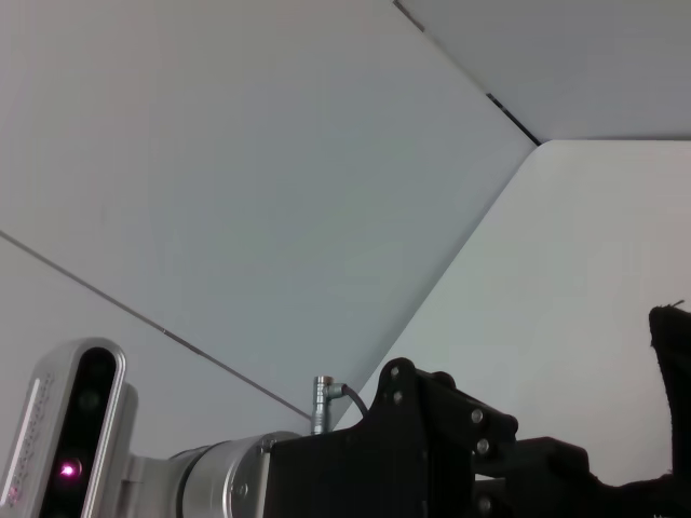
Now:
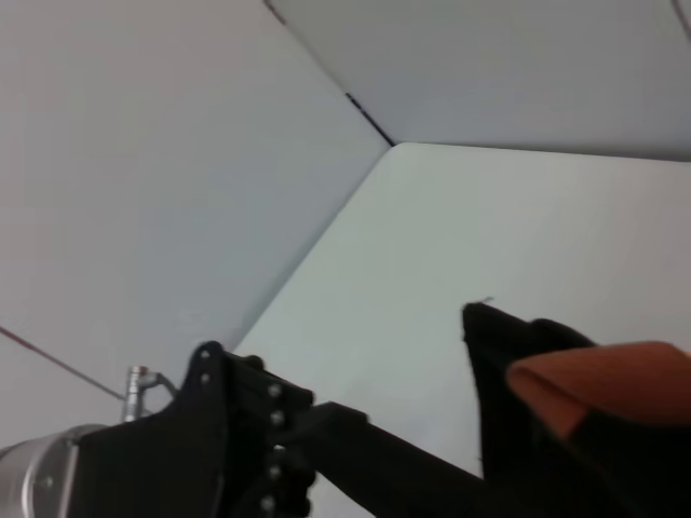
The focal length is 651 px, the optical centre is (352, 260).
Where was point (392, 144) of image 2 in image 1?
[538, 142]
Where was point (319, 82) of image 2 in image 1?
[458, 86]
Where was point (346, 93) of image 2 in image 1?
[486, 93]
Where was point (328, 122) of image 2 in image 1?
[469, 125]
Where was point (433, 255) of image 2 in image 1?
[597, 255]
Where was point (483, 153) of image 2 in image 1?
[645, 142]
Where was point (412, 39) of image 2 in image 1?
[562, 30]
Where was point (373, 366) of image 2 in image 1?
[539, 375]
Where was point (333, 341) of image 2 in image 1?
[491, 350]
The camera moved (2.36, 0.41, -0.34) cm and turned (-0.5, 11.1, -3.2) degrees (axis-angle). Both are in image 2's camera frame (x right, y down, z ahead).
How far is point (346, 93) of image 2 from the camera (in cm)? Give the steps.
Same point in image 1: (486, 93)
Lens distortion: small
Corrected for the turn = (486, 93) rotated by (0.5, -11.1, 3.2) degrees = (367, 95)
Disparity in x = 367 - 346 = 21 px
Pixels from centre = 367 - 352 = 15 px
Depth = (focal length · move right - pixels from centre · move ahead) / disparity = (651 · 2.36 - 15 · (-0.34)) / 21 = (1536.36 - (-5.1)) / 21 = 1541.46 / 21 = 73.4 cm
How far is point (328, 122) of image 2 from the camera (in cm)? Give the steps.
Same point in image 1: (469, 125)
Lens distortion: small
Corrected for the turn = (469, 125) rotated by (0.5, -11.1, 3.2) degrees = (349, 125)
Disparity in x = 349 - 328 = 21 px
Pixels from centre = 349 - 352 = -3 px
Depth = (focal length · move right - pixels from centre · move ahead) / disparity = (651 · 2.36 - (-3) · (-0.34)) / 21 = (1536.36 - 1.02) / 21 = 1535.34 / 21 = 73.1 cm
